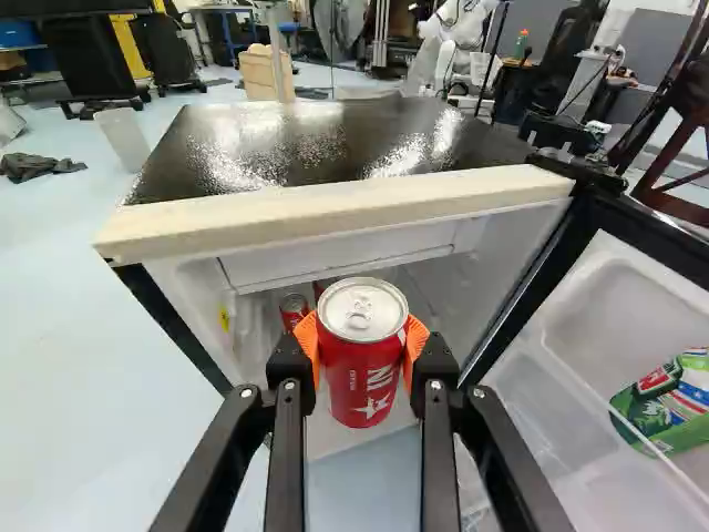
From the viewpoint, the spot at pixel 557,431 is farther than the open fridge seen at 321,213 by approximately 11 centimetres.
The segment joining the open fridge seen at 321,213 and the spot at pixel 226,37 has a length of 714 centimetres.
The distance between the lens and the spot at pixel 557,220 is 32 centimetres.
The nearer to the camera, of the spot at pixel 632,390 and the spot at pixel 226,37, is the spot at pixel 632,390.
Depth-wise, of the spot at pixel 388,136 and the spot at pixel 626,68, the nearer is the spot at pixel 388,136.
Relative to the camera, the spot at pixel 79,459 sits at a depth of 72 centimetres.
